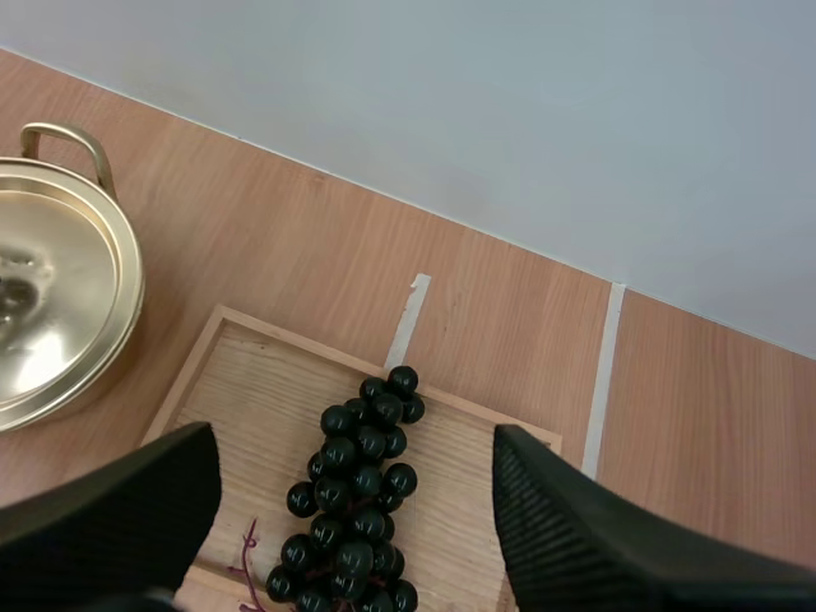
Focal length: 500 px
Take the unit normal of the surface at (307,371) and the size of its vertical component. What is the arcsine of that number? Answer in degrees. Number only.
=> 89
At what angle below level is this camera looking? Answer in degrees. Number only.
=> 67
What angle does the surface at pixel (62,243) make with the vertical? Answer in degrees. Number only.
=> 80
